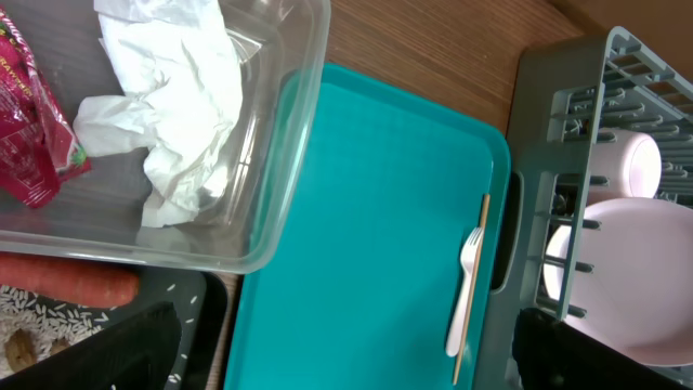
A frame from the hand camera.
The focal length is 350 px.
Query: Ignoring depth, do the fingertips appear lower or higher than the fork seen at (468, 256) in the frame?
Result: Lower
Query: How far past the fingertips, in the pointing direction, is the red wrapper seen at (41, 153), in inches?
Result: 5.2 in
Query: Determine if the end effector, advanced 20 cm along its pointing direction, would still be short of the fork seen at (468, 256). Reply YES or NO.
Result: YES
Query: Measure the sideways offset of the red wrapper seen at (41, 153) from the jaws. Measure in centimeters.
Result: Left 18.7 cm
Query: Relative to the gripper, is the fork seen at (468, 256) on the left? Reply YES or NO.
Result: NO
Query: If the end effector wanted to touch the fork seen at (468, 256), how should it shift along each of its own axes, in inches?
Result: Right 5.8 in, down 7.1 in and forward 11.1 in
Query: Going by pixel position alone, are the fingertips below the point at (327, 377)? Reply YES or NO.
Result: NO
